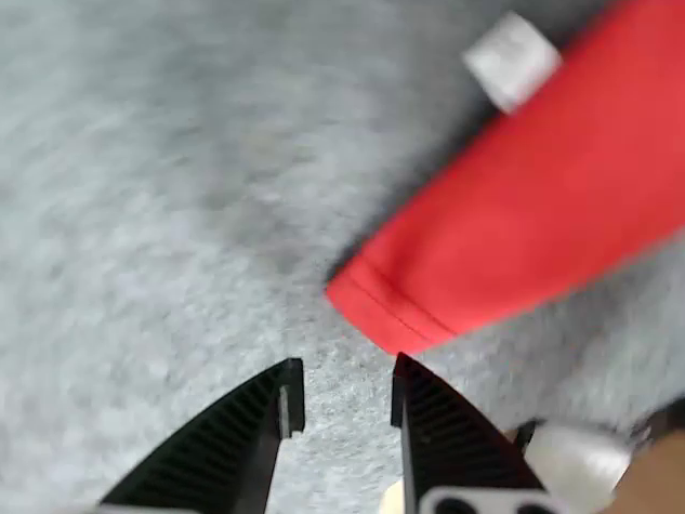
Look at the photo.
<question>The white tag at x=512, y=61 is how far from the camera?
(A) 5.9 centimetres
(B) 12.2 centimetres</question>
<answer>(B) 12.2 centimetres</answer>
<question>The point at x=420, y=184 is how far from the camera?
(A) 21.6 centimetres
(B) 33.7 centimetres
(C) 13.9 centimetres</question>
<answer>(C) 13.9 centimetres</answer>
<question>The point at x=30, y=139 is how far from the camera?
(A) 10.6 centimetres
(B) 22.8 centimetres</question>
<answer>(A) 10.6 centimetres</answer>
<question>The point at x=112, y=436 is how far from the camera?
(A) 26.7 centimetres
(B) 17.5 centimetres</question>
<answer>(B) 17.5 centimetres</answer>
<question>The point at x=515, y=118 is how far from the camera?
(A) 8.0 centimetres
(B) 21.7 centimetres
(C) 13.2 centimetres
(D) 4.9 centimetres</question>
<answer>(C) 13.2 centimetres</answer>
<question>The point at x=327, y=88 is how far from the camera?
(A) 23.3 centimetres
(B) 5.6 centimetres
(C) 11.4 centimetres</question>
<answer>(C) 11.4 centimetres</answer>
